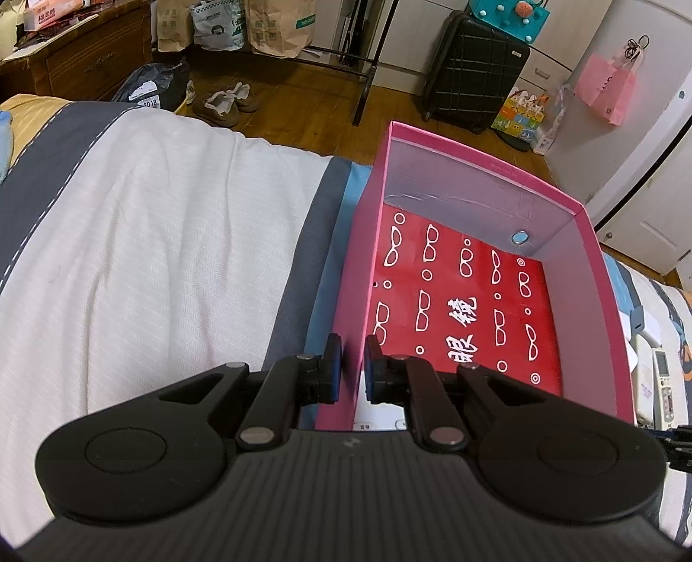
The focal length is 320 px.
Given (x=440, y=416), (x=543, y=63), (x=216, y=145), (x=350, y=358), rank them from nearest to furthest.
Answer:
(x=440, y=416) < (x=350, y=358) < (x=216, y=145) < (x=543, y=63)

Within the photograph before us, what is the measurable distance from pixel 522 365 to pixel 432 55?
4.835ft

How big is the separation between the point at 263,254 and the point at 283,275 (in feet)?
0.088

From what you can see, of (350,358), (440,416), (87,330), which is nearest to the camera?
(440,416)

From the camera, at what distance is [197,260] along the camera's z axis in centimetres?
25.4

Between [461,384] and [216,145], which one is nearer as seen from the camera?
[461,384]

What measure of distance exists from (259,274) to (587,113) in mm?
1666

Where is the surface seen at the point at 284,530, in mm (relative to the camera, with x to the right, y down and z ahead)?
(-10, 41, 37)

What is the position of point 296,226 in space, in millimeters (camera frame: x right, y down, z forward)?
(-49, -39, 298)

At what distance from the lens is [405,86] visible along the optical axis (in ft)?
4.578

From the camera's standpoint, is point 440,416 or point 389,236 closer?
point 440,416

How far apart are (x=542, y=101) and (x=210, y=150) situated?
5.472 ft

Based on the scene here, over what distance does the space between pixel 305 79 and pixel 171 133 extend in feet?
3.885

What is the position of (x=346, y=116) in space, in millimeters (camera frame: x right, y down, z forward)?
(-11, -602, 1189)

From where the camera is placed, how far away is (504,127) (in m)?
1.415

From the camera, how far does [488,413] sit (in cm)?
6.5

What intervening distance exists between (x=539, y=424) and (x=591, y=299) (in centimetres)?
23.2

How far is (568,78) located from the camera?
1.183 metres

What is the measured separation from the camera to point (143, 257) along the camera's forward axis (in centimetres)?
24.2

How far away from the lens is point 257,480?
47 mm

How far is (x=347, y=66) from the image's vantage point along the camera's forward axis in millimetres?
1394

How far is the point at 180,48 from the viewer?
96.1cm

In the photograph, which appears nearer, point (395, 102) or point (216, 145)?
point (216, 145)
